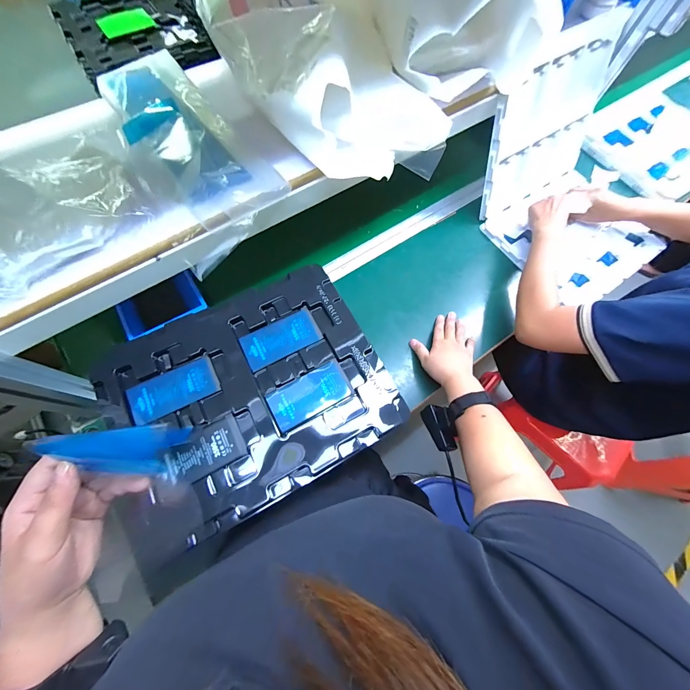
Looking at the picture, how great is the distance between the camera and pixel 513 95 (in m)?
0.528

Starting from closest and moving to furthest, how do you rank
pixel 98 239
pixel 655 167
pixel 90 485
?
pixel 90 485
pixel 98 239
pixel 655 167

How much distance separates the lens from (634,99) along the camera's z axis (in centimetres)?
85.6

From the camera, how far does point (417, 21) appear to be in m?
0.371

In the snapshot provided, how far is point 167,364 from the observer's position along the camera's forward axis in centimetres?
32.4

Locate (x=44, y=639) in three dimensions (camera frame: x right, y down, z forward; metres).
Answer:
(-0.227, 0.222, 0.226)

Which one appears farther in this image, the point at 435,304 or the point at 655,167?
the point at 655,167

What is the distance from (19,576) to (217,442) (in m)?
0.148

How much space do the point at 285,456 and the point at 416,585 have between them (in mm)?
171

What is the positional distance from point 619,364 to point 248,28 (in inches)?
26.97

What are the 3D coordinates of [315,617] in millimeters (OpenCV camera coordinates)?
(-16, 150, 165)

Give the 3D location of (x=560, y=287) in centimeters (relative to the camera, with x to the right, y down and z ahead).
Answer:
(47.6, -12.7, 66.4)

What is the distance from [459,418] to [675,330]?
28.7 cm

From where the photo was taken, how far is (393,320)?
638 mm

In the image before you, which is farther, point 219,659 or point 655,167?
point 655,167

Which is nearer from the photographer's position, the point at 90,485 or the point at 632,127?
the point at 90,485

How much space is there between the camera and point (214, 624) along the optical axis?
0.595 feet

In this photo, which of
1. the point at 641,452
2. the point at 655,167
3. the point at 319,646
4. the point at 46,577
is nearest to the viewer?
the point at 319,646

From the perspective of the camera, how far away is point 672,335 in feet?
1.259

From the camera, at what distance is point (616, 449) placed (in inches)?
32.75

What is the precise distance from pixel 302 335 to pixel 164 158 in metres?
0.320

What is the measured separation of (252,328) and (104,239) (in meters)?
0.210

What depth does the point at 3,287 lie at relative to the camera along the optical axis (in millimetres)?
322
